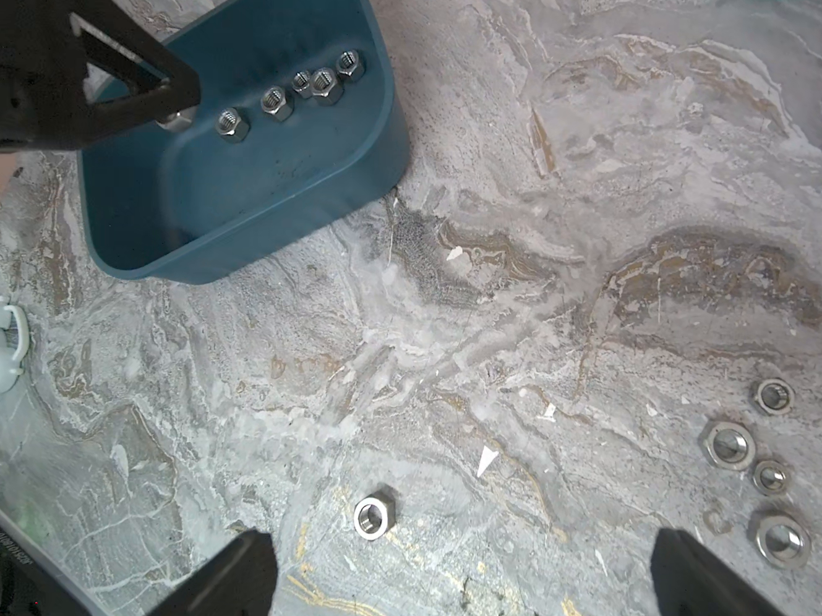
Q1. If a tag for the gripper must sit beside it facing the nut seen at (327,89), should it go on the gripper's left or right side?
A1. left

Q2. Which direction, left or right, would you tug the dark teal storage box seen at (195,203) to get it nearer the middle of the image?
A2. right

